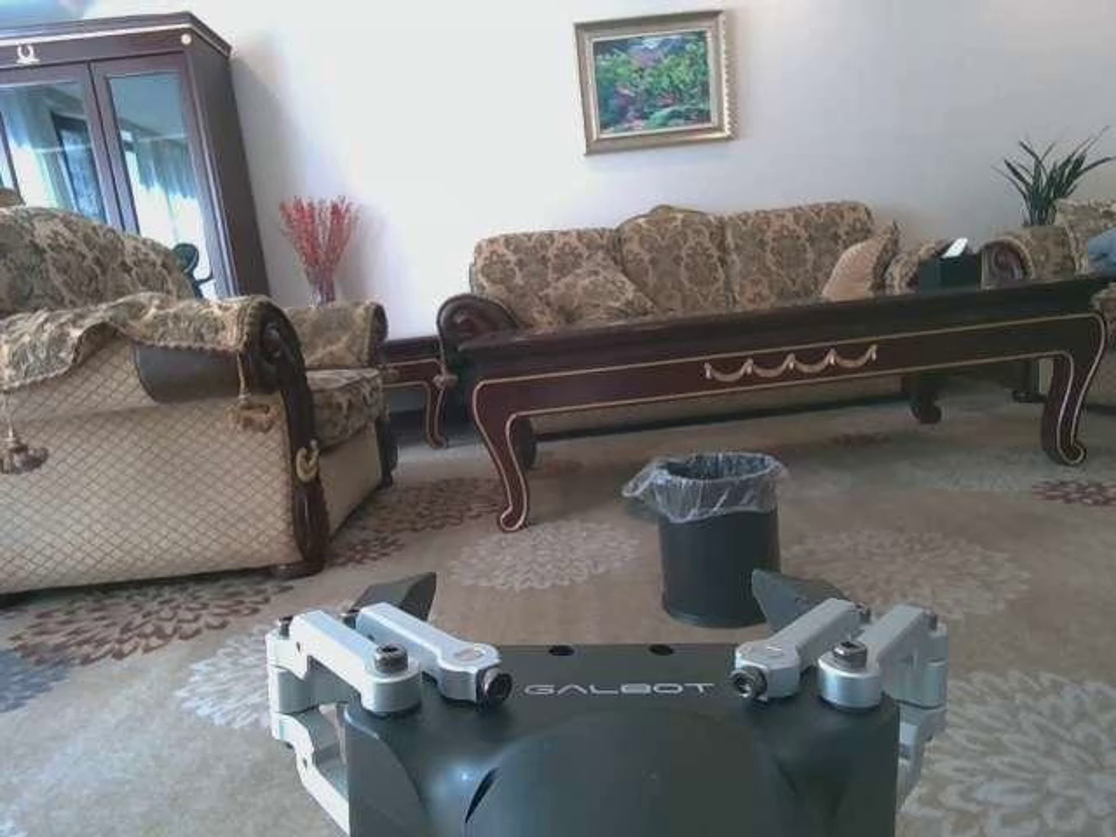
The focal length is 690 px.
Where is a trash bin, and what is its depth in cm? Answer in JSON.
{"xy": [715, 506], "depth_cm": 114.0}
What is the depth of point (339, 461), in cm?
190.9
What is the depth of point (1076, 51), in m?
3.622
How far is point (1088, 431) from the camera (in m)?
2.144
